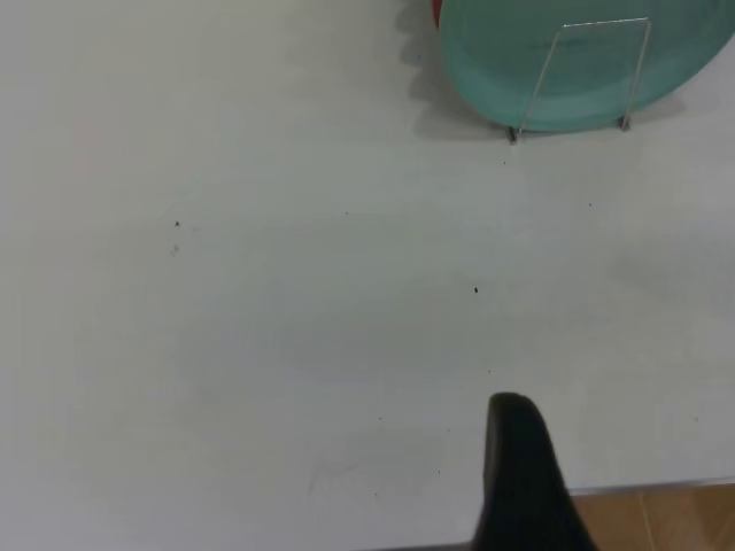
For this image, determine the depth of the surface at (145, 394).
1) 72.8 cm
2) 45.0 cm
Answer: 2)
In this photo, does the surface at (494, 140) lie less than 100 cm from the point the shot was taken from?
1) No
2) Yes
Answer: 2)
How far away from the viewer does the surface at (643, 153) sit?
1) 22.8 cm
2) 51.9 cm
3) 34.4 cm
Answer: 2)
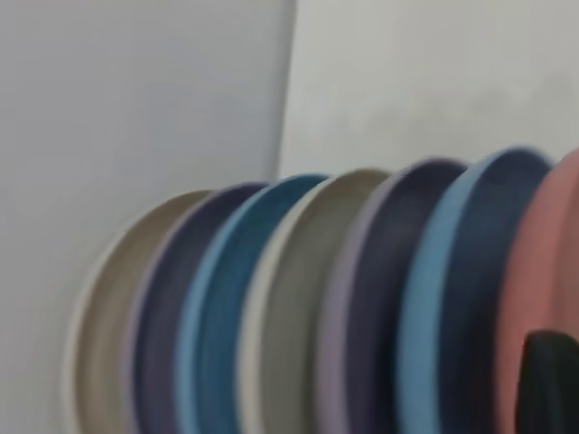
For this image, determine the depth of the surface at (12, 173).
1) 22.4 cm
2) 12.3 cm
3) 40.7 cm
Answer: 3)
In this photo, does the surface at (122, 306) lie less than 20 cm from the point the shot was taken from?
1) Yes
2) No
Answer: 2)
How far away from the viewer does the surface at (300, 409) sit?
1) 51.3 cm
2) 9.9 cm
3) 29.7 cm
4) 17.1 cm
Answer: 3)
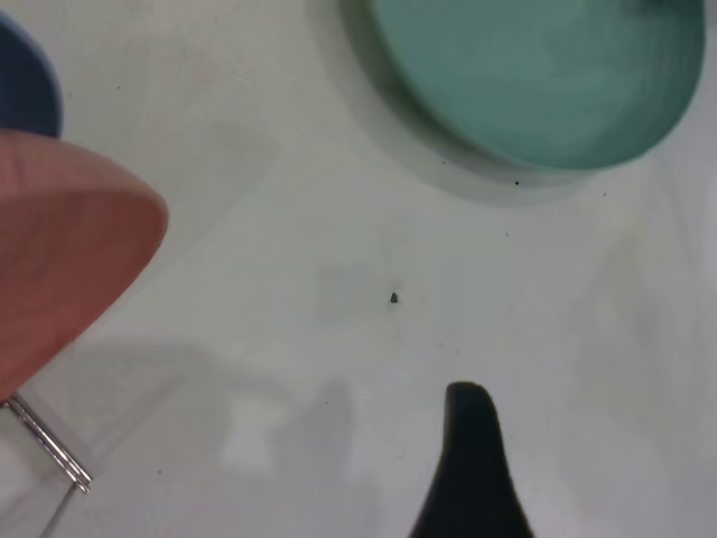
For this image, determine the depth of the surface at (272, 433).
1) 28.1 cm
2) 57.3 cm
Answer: 1)
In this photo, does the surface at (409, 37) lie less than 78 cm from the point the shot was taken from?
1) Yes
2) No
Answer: 1)
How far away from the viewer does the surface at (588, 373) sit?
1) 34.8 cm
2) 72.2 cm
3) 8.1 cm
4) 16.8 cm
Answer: 1)
